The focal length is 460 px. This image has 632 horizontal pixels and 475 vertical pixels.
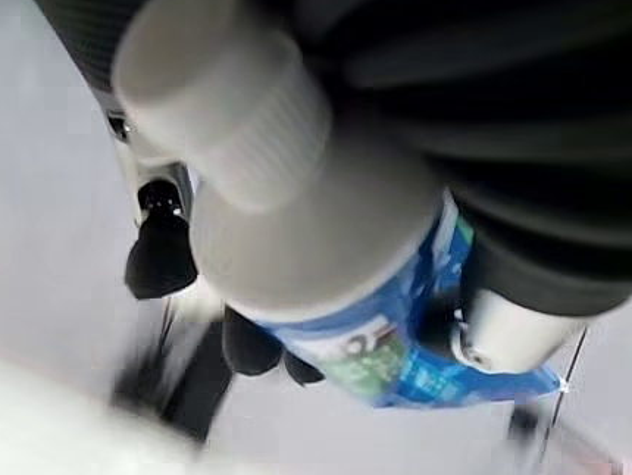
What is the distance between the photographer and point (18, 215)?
427 mm

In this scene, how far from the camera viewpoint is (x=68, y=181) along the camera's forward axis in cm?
45.2

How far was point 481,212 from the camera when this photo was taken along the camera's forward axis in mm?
68

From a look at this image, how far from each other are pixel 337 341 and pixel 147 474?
1.163 ft

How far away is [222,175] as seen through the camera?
2.72 inches

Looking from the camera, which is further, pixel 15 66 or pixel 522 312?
pixel 15 66

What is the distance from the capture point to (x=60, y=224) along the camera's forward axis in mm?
445

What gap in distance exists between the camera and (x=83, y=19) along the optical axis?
0.066 meters

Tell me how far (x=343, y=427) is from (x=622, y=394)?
60.9 centimetres

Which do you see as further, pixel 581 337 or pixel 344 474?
pixel 581 337

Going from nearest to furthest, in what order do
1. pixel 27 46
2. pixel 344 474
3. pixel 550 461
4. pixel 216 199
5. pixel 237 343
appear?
pixel 216 199, pixel 237 343, pixel 27 46, pixel 344 474, pixel 550 461

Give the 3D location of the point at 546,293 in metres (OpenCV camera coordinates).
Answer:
(0.041, 0.010, 0.084)

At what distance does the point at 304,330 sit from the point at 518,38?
5.5 centimetres

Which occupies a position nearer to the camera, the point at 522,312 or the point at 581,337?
the point at 522,312

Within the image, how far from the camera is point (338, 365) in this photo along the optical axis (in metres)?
0.101

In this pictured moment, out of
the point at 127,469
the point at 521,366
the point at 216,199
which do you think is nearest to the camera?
the point at 216,199

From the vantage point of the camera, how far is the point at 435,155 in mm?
67

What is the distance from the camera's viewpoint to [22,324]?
41.8cm

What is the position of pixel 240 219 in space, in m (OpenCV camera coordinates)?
(-0.013, -0.003, 0.078)

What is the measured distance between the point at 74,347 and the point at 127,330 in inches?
2.05

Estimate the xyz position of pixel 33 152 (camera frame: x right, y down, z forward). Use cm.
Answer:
(-27.4, -8.2, 44.0)

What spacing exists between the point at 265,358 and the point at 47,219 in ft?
1.265
